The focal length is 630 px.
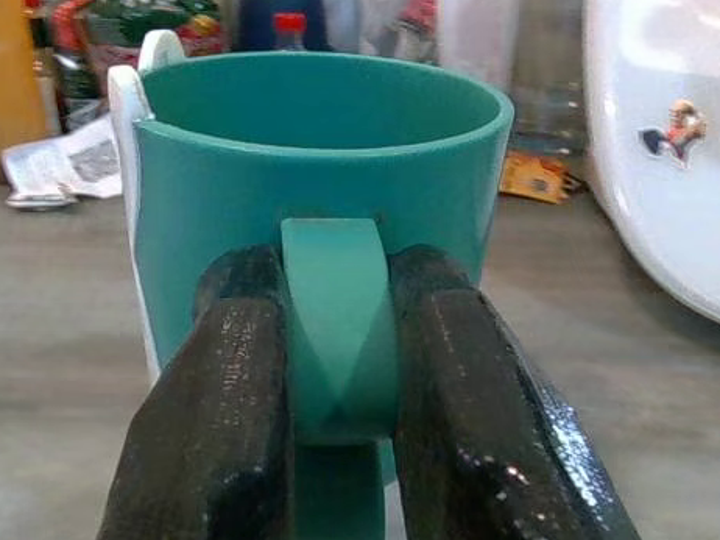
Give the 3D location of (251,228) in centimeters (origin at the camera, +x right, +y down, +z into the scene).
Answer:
(-1.8, -0.7, 10.3)

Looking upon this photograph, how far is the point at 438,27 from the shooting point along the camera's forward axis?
459mm

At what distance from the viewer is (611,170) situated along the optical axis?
274 millimetres

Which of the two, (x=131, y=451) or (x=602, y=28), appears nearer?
(x=131, y=451)

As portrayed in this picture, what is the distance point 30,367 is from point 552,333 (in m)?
0.221

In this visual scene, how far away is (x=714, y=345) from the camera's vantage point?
0.270m

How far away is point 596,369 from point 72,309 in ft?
0.772

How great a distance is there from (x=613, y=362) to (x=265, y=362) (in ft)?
0.731

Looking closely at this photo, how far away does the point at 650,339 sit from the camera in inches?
10.77

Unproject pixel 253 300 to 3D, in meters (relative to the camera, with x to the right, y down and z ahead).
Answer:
(-0.013, 0.004, 0.077)

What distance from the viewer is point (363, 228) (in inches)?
3.88

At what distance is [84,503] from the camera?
0.192 metres

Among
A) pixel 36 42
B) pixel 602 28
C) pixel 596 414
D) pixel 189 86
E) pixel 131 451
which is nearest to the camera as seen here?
pixel 131 451

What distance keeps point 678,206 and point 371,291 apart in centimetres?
21.7

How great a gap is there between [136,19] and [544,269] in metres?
0.328

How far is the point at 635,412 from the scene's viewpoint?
0.232 metres

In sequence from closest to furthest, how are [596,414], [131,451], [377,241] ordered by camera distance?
[131,451] < [377,241] < [596,414]

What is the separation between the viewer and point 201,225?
0.355 ft

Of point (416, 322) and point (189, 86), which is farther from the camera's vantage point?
point (189, 86)

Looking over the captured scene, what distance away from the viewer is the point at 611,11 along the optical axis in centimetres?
29.4

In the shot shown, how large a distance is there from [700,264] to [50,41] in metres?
0.450

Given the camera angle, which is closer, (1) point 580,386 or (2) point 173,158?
(2) point 173,158

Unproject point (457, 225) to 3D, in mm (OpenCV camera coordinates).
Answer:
(18, -8, 118)
